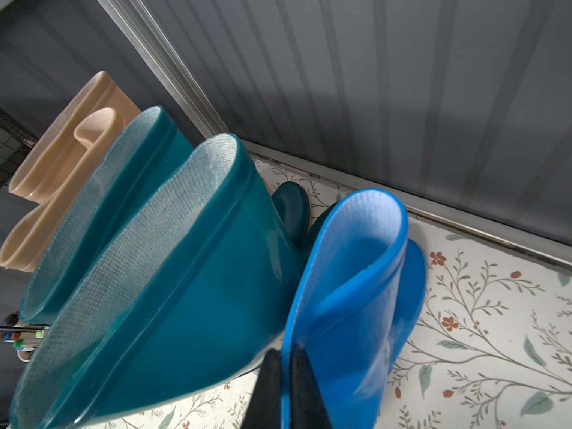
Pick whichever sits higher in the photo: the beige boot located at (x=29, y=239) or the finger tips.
the beige boot located at (x=29, y=239)
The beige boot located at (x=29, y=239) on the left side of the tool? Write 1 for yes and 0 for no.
1
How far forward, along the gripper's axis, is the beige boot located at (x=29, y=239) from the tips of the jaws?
104 mm
